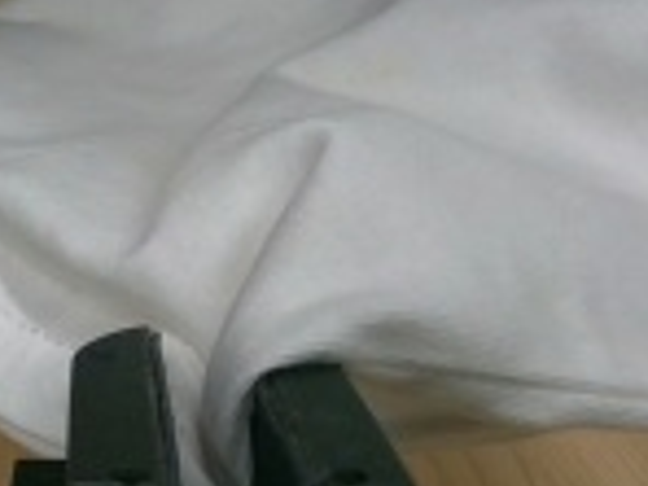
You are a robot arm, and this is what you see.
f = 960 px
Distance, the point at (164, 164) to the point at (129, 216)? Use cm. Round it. ~1 cm.
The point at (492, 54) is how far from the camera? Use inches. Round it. ~5 in.
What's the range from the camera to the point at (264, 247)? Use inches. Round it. ~4 in.
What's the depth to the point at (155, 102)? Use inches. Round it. ~5 in.
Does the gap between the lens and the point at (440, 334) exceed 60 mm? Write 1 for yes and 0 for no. 1
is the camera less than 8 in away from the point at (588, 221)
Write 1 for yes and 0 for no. 1
